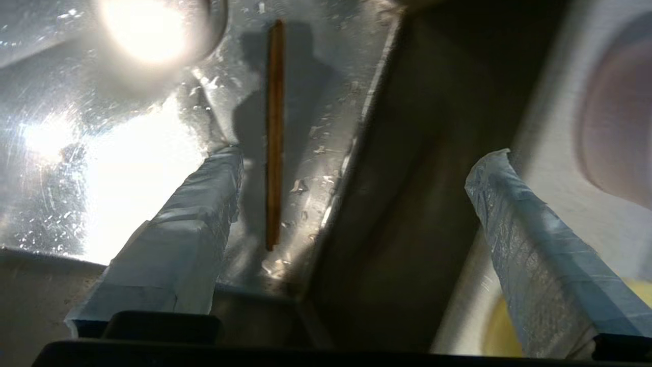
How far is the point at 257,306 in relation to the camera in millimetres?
369

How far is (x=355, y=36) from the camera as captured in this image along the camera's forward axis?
0.365 meters

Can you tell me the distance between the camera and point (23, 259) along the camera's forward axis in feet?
0.990

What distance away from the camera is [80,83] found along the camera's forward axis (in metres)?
0.299

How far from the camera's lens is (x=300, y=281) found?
15.72 inches

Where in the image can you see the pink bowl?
(616,117)

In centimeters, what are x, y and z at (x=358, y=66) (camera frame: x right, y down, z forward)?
(3.5, -13.5, 37.3)

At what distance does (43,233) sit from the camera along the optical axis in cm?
30.7

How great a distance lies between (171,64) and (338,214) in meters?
0.235

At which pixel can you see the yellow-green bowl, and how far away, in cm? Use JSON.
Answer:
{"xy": [496, 331], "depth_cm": 21.3}

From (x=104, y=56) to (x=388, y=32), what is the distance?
292 mm

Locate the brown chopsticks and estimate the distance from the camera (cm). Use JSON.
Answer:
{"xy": [275, 132], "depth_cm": 35.9}

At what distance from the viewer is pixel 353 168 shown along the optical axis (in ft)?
1.265

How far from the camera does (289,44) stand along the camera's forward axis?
0.348m

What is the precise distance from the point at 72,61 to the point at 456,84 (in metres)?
0.341

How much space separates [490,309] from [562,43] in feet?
0.575

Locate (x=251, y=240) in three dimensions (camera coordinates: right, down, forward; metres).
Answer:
(-0.087, 0.063, 0.373)

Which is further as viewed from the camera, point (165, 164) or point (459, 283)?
point (165, 164)

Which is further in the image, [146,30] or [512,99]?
[146,30]
